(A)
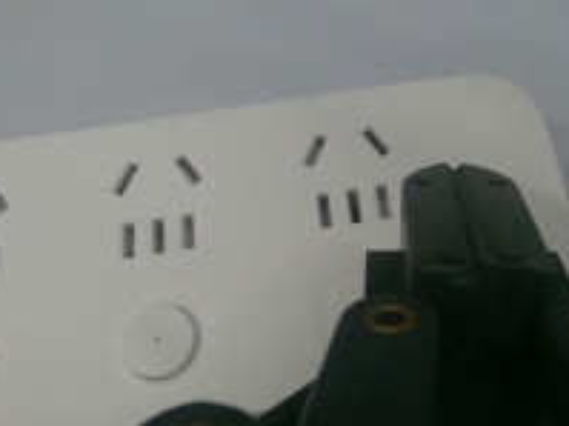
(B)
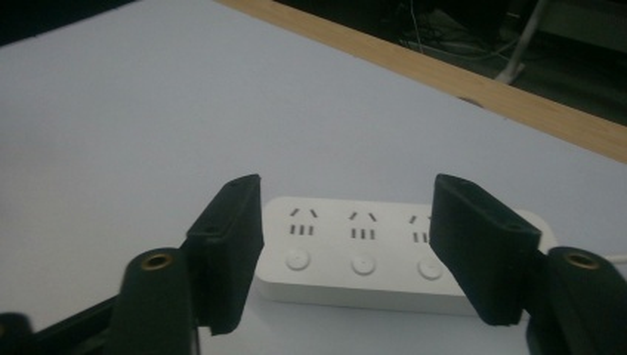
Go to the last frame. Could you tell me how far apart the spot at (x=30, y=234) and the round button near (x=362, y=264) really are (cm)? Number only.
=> 26.6
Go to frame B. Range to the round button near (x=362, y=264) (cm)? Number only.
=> 20.4
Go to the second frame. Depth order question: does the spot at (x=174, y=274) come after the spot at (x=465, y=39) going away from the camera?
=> No.
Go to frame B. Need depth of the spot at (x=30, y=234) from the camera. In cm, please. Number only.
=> 25.8
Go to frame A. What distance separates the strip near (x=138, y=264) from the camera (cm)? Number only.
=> 13.7
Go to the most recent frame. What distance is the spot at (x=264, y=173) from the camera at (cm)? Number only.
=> 29.8
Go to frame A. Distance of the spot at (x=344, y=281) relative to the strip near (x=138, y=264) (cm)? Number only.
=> 4.3
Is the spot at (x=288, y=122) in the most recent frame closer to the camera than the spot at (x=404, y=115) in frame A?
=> No.
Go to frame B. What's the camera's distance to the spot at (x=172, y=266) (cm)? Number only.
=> 6.5
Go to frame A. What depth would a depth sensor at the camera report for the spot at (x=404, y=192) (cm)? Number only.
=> 9.6
